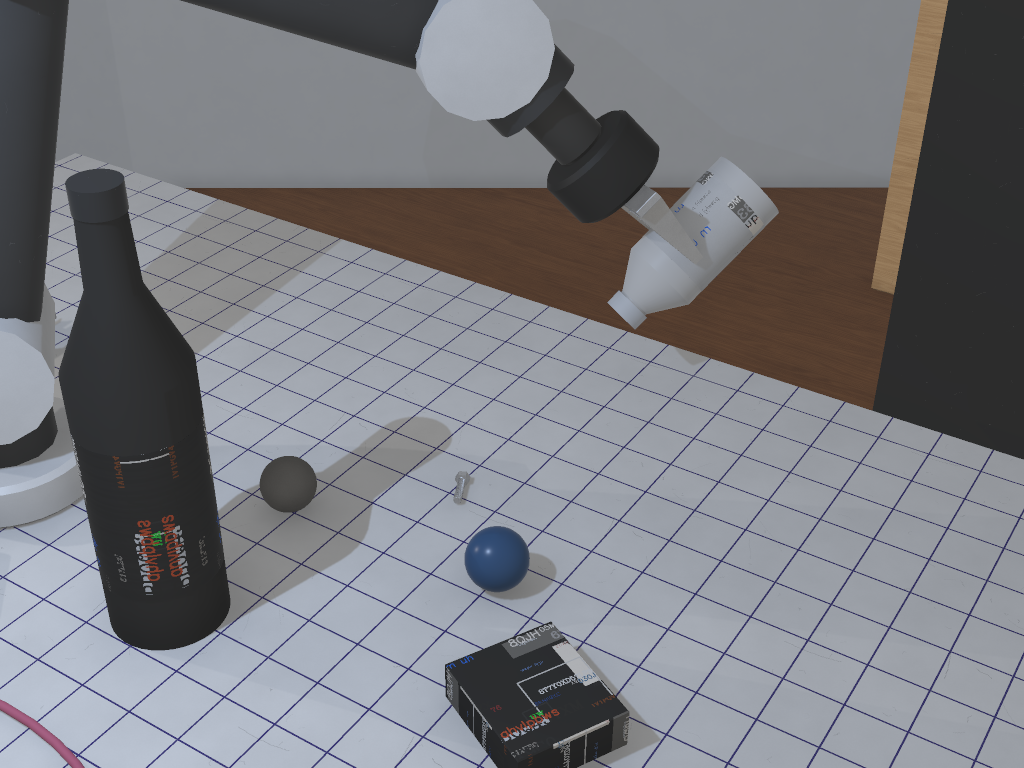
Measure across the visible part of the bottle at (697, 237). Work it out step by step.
True size ≈ 14.0 cm
Edges: (620, 315), (753, 181)
Size in pixels = √((753 − 620)² + (315 − 181)²) = 189 px
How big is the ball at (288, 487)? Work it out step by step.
True size ≈ 3.9 cm
Edges: (288, 456), (288, 512)
Size in pixels = 512 − 456 = 56 px
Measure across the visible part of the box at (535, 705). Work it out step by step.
True size ≈ 7.9 cm
Edges: (472, 731), (600, 679)
Size in pixels = √((600 − 472)² + (731 − 679)²) = 138 px
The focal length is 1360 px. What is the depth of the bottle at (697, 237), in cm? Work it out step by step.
Depth = focal length × true size / size in pixels = 1360 × 14.0 / 189 = 100.7 cm
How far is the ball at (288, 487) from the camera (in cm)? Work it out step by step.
Depth = focal length × true size / size in pixels = 1360 × 3.9 / 56 = 94.7 cm
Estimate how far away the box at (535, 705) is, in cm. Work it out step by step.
Depth = focal length × true size / size in pixels = 1360 × 7.9 / 138 = 77.9 cm
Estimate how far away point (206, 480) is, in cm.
81.2
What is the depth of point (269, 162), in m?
3.10
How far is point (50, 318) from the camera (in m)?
0.95
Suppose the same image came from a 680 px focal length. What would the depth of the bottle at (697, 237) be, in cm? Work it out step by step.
Depth = focal length × true size / size in pixels = 680 × 14.0 / 189 = 50.4 cm
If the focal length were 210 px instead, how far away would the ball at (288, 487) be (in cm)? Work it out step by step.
Depth = focal length × true size / size in pixels = 210 × 3.9 / 56 = 14.6 cm
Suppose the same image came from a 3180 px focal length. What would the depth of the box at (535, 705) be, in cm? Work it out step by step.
Depth = focal length × true size / size in pixels = 3180 × 7.9 / 138 = 182.0 cm
